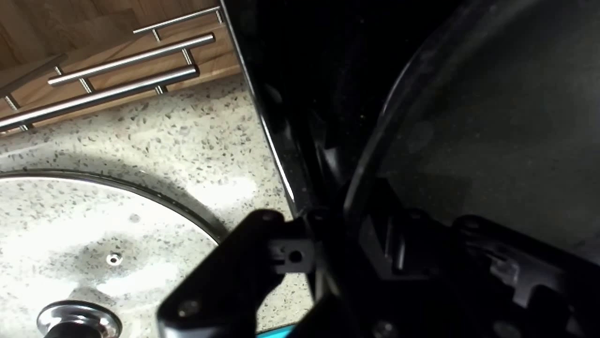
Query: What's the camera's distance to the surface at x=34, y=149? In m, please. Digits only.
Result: 0.229
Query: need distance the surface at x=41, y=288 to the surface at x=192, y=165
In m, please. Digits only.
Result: 0.189
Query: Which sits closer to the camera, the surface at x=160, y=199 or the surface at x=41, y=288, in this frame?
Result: surface at x=160, y=199
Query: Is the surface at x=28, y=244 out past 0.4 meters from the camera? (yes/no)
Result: No
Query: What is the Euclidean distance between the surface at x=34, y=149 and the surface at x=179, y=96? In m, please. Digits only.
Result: 0.104
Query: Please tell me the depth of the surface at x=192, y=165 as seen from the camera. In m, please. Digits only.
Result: 0.243
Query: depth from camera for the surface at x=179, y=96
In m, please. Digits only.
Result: 0.224
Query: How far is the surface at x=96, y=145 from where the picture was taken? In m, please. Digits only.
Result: 0.230
